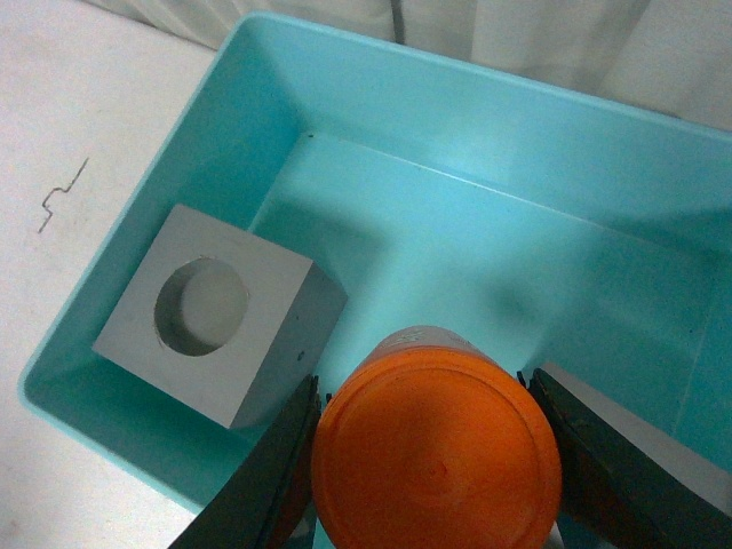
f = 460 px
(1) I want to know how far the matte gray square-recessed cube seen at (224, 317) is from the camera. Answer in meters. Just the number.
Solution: 0.239
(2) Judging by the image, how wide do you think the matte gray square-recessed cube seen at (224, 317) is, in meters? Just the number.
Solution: 0.116
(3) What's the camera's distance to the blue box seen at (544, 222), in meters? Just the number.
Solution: 0.300
